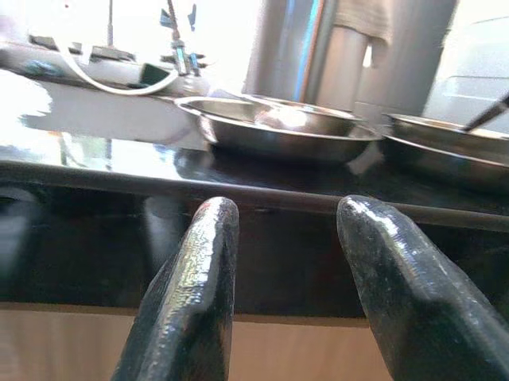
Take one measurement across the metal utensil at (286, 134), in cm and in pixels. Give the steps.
True size ~ 15.1 cm
Opposite edges: (191, 117), (365, 148)
Size in the image = sqrt((365 - 191)**2 + (148 - 117)**2) = 177 px
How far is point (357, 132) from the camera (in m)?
0.305
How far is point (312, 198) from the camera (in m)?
0.221
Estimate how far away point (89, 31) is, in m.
0.652
